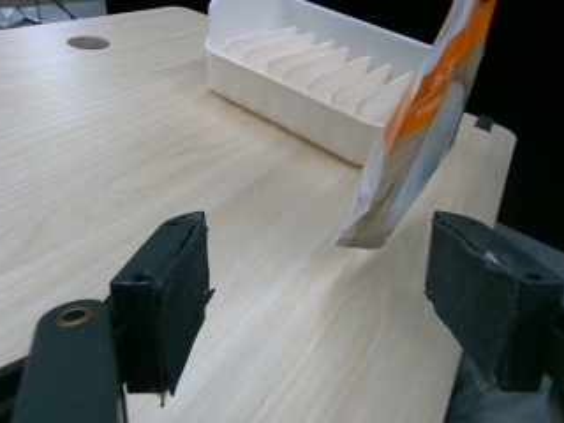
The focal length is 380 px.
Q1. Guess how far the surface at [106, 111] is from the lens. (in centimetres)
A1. about 36 centimetres

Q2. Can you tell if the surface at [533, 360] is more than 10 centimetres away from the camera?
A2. no

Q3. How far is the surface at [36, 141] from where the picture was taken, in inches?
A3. about 12 inches

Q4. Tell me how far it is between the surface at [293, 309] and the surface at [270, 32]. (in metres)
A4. about 0.32 metres

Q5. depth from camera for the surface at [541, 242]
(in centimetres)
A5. about 127 centimetres

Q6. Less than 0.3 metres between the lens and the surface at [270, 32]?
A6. no

